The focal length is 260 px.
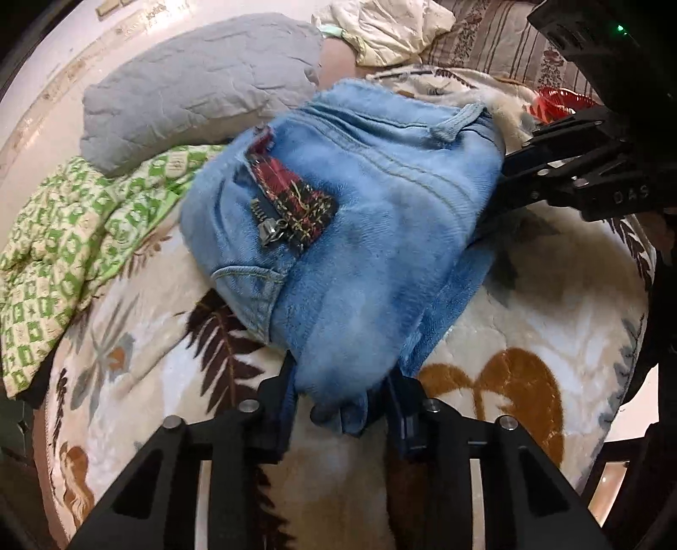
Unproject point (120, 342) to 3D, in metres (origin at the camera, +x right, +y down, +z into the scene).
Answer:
(-0.239, 0.056, 0.209)

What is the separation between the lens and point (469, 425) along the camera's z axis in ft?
0.223

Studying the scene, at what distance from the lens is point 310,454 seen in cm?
11.7

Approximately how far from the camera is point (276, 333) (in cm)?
11.4

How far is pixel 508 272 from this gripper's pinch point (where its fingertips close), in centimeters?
12.2

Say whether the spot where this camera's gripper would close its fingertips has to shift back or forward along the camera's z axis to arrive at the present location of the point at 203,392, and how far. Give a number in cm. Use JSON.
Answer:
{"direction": "forward", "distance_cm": 2.2}

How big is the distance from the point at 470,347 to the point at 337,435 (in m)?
0.085

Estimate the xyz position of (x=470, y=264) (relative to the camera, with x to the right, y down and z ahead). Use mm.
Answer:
(79, -16, 141)

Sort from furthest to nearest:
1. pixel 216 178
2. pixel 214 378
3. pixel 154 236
pixel 154 236 > pixel 214 378 > pixel 216 178

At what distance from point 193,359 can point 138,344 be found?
3.54 inches

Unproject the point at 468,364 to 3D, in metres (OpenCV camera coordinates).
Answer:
(0.069, 0.039, 0.122)

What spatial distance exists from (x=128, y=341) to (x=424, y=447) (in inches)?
11.16

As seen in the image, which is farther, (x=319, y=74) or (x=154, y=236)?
(x=319, y=74)

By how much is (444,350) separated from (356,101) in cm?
16.6

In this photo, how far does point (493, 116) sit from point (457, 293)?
0.233 metres

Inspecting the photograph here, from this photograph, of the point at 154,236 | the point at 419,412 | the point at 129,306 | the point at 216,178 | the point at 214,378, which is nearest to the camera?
the point at 419,412

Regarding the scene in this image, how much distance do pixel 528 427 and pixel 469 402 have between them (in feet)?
0.128

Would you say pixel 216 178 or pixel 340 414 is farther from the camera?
pixel 216 178

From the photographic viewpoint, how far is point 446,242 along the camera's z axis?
0.279ft

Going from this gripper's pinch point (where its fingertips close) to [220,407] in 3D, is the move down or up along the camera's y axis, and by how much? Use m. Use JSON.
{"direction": "down", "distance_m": 0.040}

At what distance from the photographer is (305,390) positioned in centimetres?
9.5

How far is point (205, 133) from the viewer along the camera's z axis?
0.373m

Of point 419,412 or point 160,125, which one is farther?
point 160,125

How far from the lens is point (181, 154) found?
36.6 centimetres

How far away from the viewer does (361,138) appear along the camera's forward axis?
0.409 ft

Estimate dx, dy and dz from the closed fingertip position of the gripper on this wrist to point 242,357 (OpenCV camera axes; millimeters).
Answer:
(-64, 10, 34)

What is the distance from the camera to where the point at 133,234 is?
315 mm
